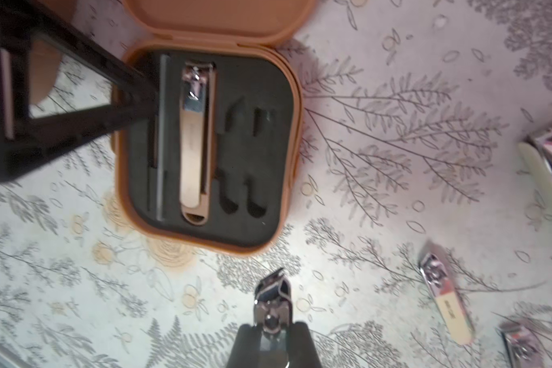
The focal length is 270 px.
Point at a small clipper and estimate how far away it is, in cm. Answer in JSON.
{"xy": [434, 263], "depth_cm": 15.0}
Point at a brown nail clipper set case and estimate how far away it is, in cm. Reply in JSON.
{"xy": [207, 162], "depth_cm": 15.8}
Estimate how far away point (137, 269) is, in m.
0.200
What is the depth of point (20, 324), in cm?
23.6
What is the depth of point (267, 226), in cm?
16.0
